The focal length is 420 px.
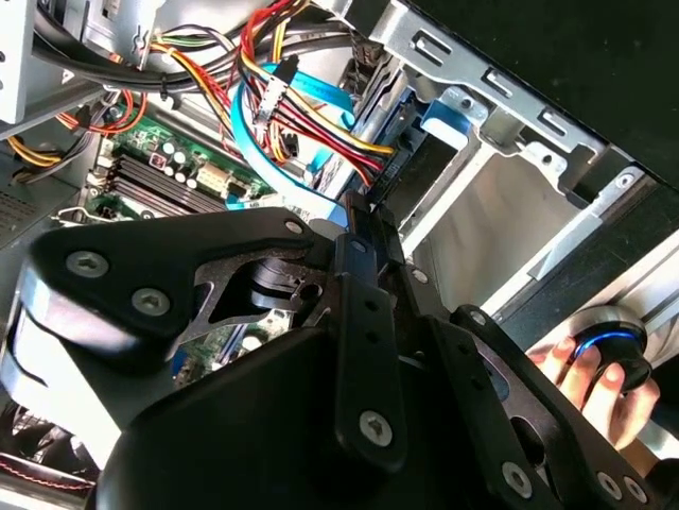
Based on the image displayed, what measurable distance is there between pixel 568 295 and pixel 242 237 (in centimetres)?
12.6

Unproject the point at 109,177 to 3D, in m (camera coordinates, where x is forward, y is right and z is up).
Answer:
(0.308, -0.169, 0.055)

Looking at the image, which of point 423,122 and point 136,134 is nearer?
point 423,122

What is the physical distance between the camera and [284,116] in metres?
0.144

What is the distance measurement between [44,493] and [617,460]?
0.364m

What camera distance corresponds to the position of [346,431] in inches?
2.42

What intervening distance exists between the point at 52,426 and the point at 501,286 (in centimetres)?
35.3

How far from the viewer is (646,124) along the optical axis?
122 mm

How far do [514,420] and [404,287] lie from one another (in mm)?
44

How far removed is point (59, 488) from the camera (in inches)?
11.84

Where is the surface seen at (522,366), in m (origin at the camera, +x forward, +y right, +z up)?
(0.110, 0.049, -0.030)

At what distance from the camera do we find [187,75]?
0.796 feet

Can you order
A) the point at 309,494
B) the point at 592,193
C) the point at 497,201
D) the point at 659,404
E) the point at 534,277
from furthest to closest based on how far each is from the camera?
the point at 659,404 → the point at 497,201 → the point at 534,277 → the point at 592,193 → the point at 309,494

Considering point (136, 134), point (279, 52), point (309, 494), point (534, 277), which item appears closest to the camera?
point (309, 494)

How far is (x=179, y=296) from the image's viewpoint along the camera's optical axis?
0.249 ft

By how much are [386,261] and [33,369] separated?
0.305 feet

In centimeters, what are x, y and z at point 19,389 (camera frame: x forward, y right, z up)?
(7.9, -6.1, -2.6)

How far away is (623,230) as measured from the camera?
142 mm

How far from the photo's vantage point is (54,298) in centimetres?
6.5

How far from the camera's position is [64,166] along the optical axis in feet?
1.086

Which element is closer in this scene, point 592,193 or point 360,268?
point 360,268

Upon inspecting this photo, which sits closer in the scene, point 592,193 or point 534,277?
point 592,193
